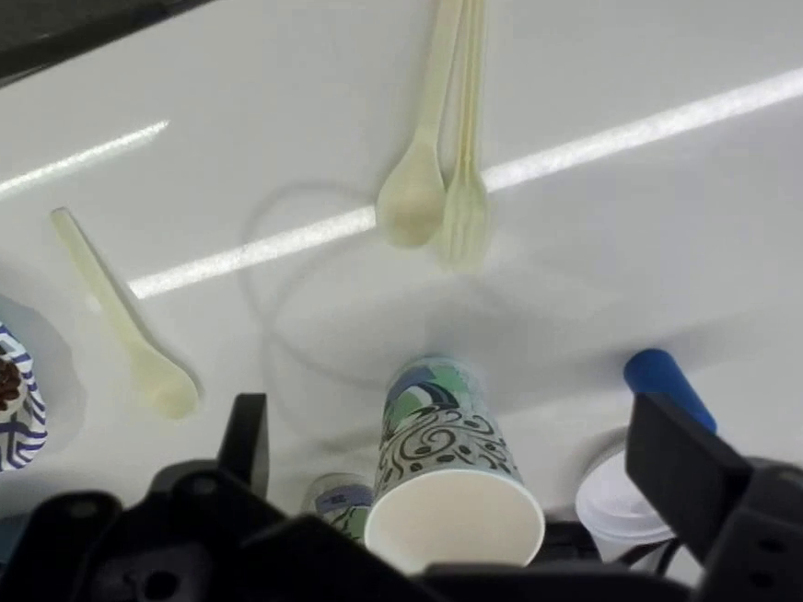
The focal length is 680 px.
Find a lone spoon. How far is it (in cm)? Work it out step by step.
Location: (128, 335)
Endpoints: (68, 253), (186, 414)
Span in pixels = √((186 − 68)² + (414 − 253)²) = 200 px
Actual span ≈ 12.3 cm
Depth = focal length × actual span ÷ span in pixels = 680 × 12.3 ÷ 200 = 41.8 cm
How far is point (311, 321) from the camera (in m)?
0.404
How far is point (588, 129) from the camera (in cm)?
33.9
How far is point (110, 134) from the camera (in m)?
0.351
